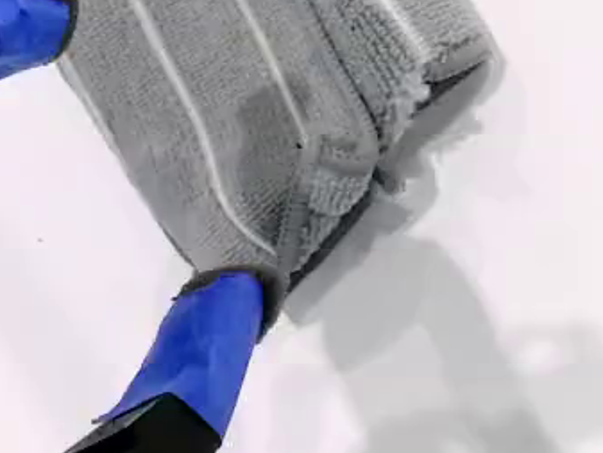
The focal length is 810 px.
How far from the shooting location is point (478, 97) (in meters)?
0.196

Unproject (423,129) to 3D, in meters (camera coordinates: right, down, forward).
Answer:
(0.031, -0.025, 0.205)

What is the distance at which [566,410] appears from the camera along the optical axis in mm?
201

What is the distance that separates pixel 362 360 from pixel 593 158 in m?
0.084

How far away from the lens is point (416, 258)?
0.700ft

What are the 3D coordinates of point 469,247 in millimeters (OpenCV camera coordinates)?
(43, 5, 205)

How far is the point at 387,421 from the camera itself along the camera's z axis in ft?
0.745

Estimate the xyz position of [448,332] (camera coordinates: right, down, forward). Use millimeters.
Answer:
(38, 28, 213)

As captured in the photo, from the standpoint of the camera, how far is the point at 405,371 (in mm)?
221

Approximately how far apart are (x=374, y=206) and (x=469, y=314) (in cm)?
3.7

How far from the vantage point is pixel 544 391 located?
203mm

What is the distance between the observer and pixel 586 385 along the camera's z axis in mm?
197

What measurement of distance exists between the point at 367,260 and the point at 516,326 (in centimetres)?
4.3

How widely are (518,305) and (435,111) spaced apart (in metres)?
0.052

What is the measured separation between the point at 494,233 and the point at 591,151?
0.102 ft

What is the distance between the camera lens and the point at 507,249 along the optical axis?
0.658ft

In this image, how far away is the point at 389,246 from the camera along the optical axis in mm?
217

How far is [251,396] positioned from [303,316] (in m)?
0.034
